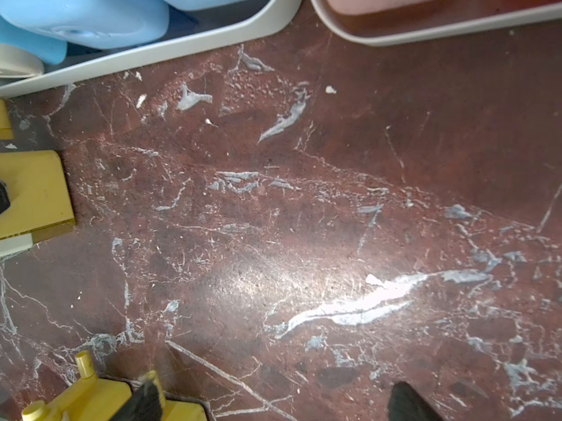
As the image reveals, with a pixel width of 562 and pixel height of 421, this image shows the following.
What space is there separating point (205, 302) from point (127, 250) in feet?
0.243

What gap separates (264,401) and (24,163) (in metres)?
0.234

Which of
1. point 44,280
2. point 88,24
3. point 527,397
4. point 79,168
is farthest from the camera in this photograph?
point 44,280

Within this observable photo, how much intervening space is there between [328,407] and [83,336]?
0.745ft

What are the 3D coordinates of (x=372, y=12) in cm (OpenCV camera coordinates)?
(3.4, -6.8, 11.7)

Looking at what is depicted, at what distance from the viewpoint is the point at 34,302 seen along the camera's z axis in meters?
0.287

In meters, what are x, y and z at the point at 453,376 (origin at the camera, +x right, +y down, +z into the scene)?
(0.098, 0.088, 0.173)

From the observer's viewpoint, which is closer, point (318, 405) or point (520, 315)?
point (520, 315)

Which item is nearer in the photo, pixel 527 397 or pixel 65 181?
pixel 527 397

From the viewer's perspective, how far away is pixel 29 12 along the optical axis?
115 millimetres

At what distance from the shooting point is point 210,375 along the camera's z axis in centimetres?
23.3

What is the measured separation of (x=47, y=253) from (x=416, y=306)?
300mm

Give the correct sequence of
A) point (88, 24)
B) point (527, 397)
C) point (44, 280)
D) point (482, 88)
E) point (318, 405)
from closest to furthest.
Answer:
point (88, 24)
point (482, 88)
point (527, 397)
point (318, 405)
point (44, 280)

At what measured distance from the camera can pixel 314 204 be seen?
17.8 cm

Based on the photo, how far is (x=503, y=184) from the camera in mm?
147

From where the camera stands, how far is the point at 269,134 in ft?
0.584

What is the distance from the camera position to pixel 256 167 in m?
0.185

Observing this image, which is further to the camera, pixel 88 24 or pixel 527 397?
pixel 527 397

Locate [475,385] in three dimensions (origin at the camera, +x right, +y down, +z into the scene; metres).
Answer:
(0.108, 0.091, 0.170)

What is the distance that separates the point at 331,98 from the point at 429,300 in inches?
4.53

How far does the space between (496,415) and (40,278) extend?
1.199 feet

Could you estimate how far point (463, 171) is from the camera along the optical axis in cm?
15.1

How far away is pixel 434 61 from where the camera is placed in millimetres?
146
